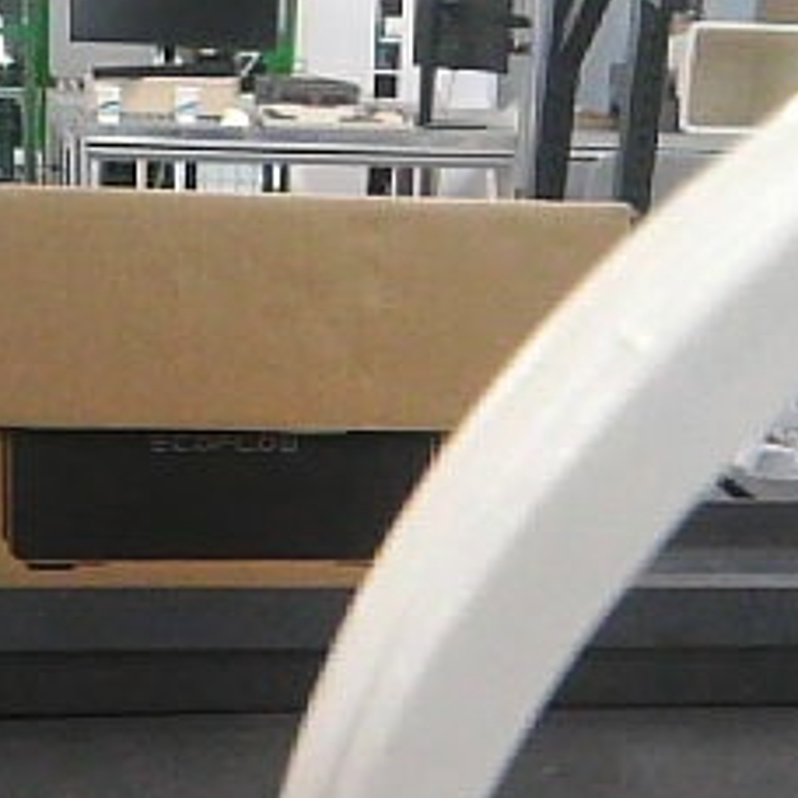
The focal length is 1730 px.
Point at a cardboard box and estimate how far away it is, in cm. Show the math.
Position in the image: (253, 334)
Edge pixels: (204, 197), (204, 582)
Span in the image = 582 - 197 = 385 px
Real span ≈ 21.0 cm
Depth = focal length * real span / span in the image = 1730 * 21.0 / 385 = 94.4 cm
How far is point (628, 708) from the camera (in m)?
1.005
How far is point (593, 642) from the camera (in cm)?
97.3
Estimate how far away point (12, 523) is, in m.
0.938
